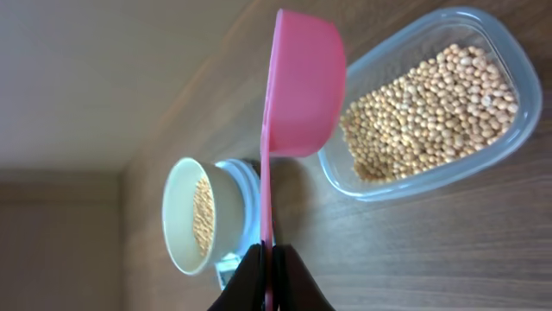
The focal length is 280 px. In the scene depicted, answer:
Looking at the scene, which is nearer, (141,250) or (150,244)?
(150,244)

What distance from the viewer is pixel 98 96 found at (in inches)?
25.72

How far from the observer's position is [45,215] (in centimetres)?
91.0

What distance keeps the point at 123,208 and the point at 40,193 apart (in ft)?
0.844

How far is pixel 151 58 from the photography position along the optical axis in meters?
0.580

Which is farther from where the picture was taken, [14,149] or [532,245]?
[14,149]

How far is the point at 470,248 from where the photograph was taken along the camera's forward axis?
235 mm

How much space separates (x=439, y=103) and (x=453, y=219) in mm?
104

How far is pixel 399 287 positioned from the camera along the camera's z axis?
276 millimetres

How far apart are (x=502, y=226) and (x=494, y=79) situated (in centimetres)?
11.5

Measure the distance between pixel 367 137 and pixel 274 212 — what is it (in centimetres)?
19.7

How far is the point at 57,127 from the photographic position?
72.8cm

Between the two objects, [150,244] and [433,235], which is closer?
[433,235]

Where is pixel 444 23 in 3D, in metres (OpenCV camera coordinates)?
(0.123, -0.094, 0.198)

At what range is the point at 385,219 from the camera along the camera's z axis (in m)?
0.291

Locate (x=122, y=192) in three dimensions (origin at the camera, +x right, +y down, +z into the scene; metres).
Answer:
(-0.574, 0.142, 1.056)

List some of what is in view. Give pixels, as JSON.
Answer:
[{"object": "clear tub", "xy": [509, 148]}, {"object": "scoop", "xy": [304, 86]}]

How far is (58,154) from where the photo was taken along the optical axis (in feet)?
2.811
